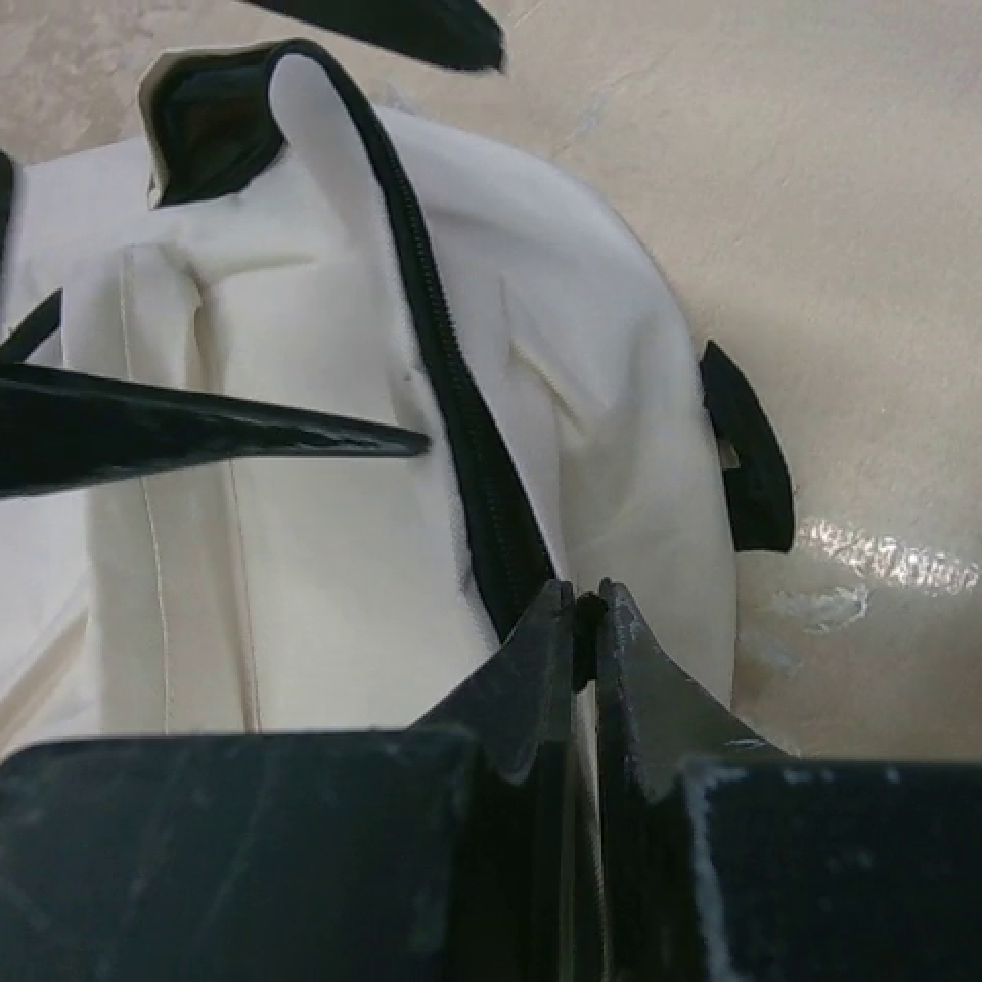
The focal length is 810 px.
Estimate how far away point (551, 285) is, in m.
0.23
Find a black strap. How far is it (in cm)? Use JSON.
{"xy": [757, 485], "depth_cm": 23.8}
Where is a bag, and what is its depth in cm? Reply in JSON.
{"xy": [340, 256], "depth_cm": 25.8}
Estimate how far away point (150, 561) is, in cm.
25.5
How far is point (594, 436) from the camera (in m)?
0.22
